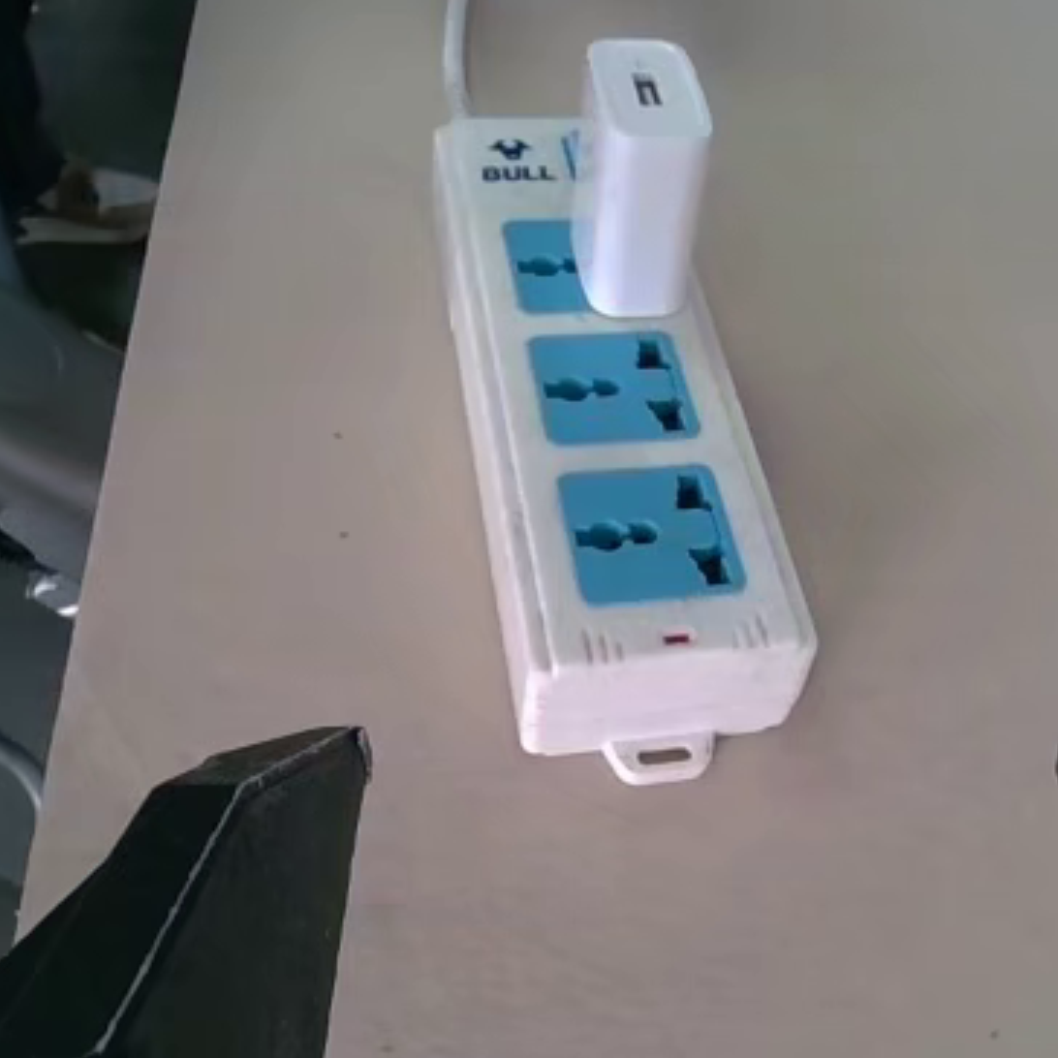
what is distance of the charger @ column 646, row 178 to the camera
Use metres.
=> about 0.238 m
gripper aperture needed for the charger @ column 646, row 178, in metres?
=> about 0.024 m
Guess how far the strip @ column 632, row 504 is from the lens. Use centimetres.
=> about 23.5 cm
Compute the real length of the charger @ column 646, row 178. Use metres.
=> about 0.057 m
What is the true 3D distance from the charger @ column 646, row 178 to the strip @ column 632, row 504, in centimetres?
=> about 6.8 cm
